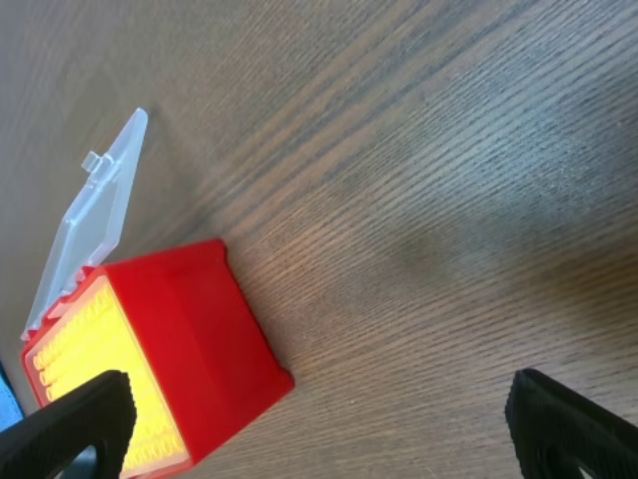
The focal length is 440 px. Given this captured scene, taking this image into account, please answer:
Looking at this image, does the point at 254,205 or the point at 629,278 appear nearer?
the point at 629,278

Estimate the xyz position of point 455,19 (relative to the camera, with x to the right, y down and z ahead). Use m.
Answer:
(0.042, -0.068, 0.134)

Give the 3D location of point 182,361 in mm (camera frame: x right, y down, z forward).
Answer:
(-53, 48, 170)

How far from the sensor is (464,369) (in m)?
0.15

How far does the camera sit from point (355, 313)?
0.576ft

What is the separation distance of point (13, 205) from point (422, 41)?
349 millimetres

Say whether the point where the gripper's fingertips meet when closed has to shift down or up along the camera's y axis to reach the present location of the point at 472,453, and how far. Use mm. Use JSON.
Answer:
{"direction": "down", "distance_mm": 47}

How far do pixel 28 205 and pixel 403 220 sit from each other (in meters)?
0.31

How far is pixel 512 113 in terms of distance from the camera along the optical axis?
13.0cm

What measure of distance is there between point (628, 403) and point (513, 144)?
0.272 feet

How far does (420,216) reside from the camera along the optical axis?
152 mm

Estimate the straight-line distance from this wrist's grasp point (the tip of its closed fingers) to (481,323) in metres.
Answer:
0.07

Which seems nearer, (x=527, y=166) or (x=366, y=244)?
(x=527, y=166)

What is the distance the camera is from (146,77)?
224 millimetres

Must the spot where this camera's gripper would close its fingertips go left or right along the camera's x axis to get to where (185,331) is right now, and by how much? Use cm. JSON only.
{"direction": "left", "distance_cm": 5.5}

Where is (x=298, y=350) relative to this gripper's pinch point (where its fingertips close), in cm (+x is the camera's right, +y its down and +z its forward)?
(-1.0, 1.9, 9.9)

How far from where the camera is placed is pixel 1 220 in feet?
1.21

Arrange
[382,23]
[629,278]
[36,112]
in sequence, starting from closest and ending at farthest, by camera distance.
[629,278], [382,23], [36,112]

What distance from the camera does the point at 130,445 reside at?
177 millimetres

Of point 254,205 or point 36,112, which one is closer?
point 254,205

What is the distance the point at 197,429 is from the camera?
0.16 metres

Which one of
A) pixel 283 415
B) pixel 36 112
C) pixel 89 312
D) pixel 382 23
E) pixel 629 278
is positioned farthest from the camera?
pixel 36 112

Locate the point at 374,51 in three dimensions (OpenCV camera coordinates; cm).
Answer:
(1.9, -6.5, 15.1)

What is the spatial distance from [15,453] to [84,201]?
9.37 inches

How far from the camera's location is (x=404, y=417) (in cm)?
17.1

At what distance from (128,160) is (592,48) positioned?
21.1 cm

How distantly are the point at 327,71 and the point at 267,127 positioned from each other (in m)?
0.04
